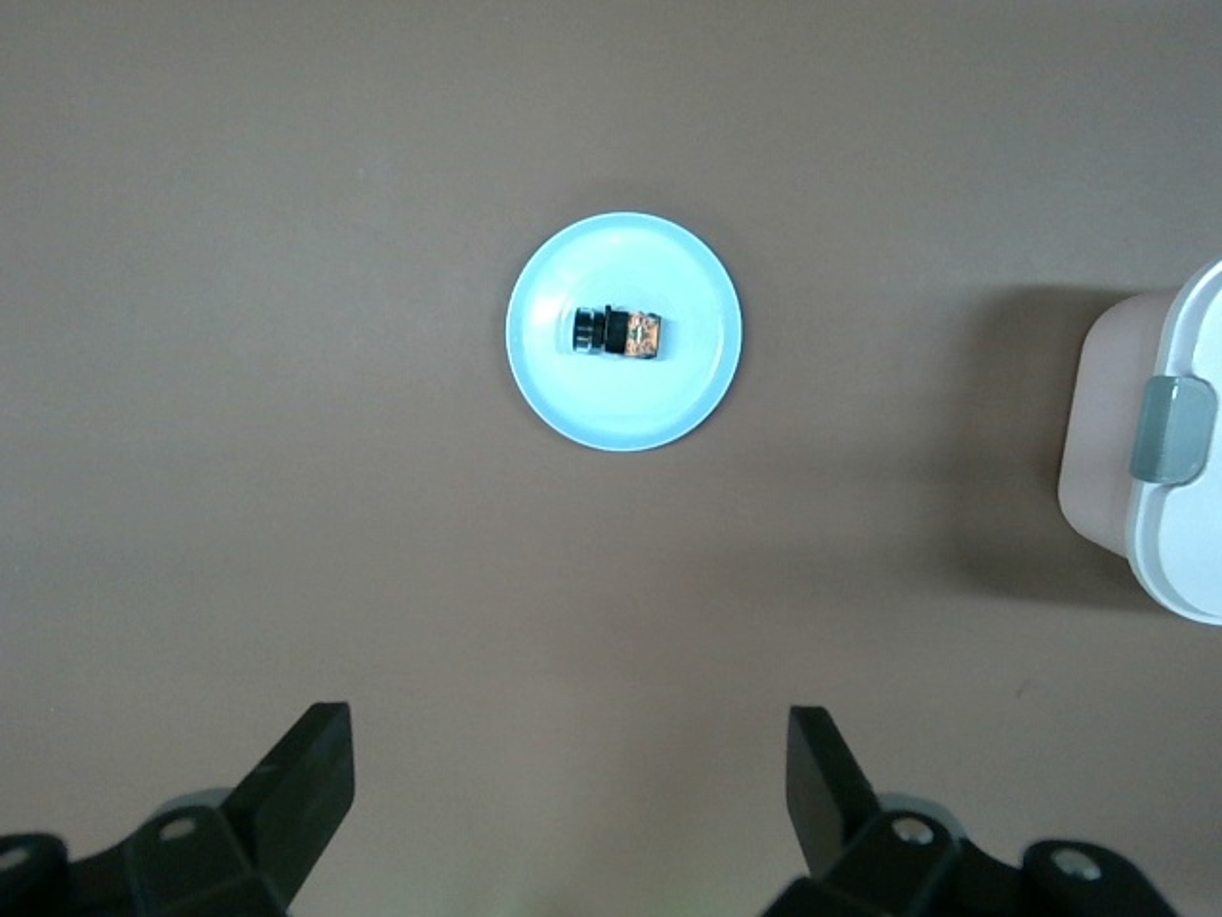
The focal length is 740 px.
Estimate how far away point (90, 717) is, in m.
0.664
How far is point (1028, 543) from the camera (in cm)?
61.1
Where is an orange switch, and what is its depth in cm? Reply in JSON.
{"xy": [621, 331], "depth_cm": 56.5}
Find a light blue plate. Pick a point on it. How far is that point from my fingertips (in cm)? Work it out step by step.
Where the fingertips would meet: pixel (570, 746), depth ≈ 16.4 cm
Light blue plate: pixel (631, 411), depth ≈ 60.2 cm
Forward = object depth - fingertip depth = 60.2 - 16.4 = 43.8 cm
Right of the fingertips ≈ 2.2 cm
Down from the fingertips ≈ -10.7 cm
Straight-line distance = sqrt(forward^2 + right^2 + down^2) = sqrt(43.8^2 + 2.2^2 + (-10.7)^2) = 45.1 cm
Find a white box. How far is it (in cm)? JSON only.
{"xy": [1175, 516], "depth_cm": 44.9}
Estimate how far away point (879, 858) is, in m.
0.098
